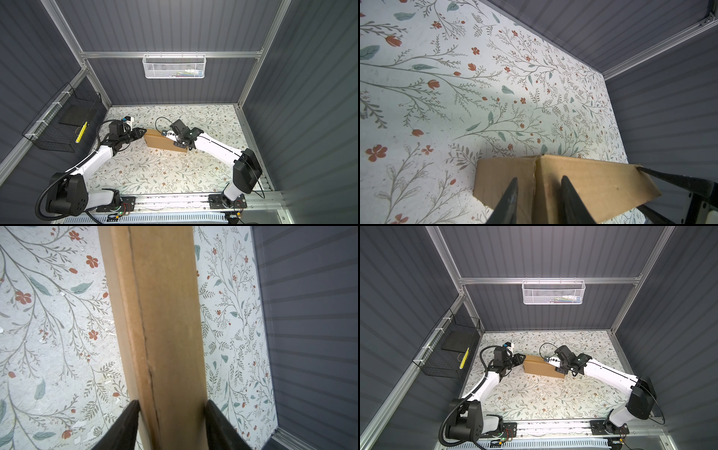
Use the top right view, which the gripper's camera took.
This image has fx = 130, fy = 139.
Query: The box located at (592, 184), left or right of the fingertips, and how much (centimetres)? Format: JSON Count right as positive.
Result: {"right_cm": 4.9}
Query: Can you tell how far the box located at (592, 184) is from the camera (centimetres)? Format: JSON
Result: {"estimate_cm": 11.4}
